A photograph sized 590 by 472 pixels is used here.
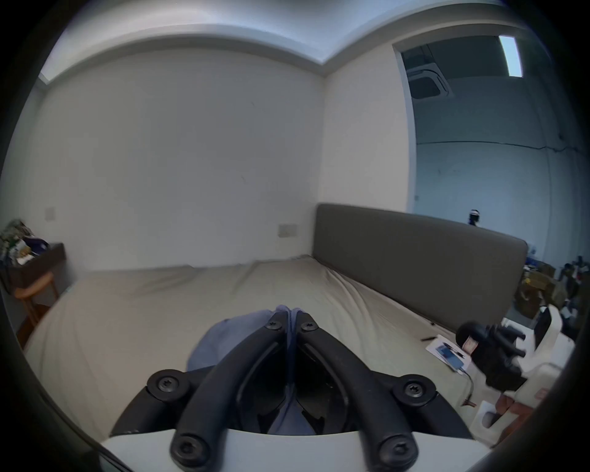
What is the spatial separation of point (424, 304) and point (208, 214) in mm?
1423

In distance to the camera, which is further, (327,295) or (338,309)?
(327,295)

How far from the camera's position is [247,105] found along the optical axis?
1.06 m

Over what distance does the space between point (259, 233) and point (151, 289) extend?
87.1 cm

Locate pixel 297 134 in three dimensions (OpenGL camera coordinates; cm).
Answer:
(1.7, 85.8, -130.5)

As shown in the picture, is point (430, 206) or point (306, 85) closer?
point (306, 85)

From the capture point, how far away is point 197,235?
1.12m

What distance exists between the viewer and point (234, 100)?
1.00 meters

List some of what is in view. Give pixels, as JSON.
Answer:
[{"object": "phone", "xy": [449, 355]}, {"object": "cloth", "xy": [220, 339]}]

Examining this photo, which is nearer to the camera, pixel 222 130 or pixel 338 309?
pixel 338 309

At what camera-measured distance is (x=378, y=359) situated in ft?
1.58

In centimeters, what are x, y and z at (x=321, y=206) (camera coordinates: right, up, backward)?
(21.8, 25.9, -144.2)

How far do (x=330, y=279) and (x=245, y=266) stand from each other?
62.4cm

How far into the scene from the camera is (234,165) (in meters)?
1.14

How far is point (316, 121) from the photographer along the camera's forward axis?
4.444 feet

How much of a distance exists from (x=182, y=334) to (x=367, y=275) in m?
1.04

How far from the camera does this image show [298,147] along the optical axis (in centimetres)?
133.6

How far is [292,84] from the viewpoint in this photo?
3.825 ft
